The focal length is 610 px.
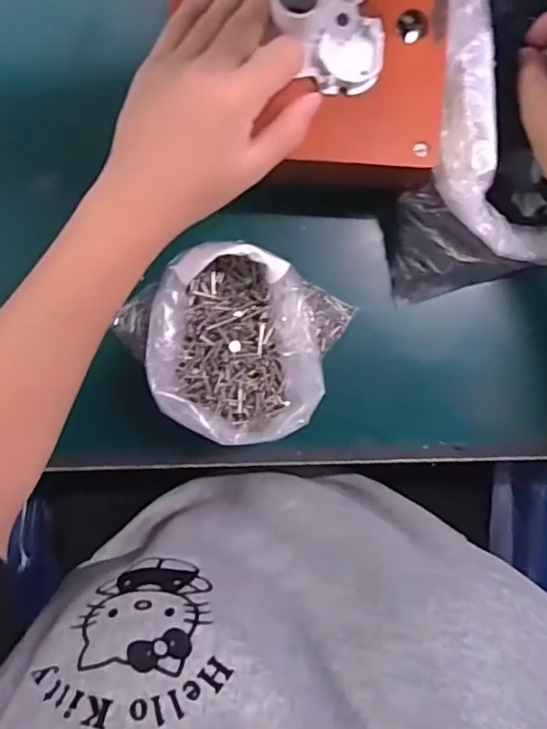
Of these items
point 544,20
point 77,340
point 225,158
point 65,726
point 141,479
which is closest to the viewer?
point 65,726

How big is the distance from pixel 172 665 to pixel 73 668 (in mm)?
42

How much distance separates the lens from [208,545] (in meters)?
0.363

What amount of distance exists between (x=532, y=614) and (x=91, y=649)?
0.193 m

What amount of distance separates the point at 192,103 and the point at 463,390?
0.843 feet

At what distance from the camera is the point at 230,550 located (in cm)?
35.9

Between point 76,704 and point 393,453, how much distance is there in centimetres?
24.0

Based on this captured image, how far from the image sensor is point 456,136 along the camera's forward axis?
13.44 inches

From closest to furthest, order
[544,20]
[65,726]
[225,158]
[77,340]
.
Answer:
[65,726] < [225,158] < [77,340] < [544,20]

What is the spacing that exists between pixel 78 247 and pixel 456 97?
0.225m

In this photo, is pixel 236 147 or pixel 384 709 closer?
pixel 384 709

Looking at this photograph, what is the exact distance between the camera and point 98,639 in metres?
0.270

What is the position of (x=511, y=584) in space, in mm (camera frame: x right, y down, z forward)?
(108, 100, 288)

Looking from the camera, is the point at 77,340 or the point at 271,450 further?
the point at 271,450

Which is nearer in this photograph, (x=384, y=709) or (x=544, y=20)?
(x=384, y=709)

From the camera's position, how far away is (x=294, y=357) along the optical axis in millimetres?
350

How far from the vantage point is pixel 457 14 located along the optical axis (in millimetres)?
343

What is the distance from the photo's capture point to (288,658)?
0.278 m

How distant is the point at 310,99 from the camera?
1.021ft

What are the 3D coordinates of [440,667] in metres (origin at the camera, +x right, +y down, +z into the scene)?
(0.067, 0.122, 0.253)

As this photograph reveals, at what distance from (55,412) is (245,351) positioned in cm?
11.3

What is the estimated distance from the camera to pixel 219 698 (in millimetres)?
253

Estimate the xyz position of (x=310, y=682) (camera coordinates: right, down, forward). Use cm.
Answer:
(1.5, 13.7, 26.8)
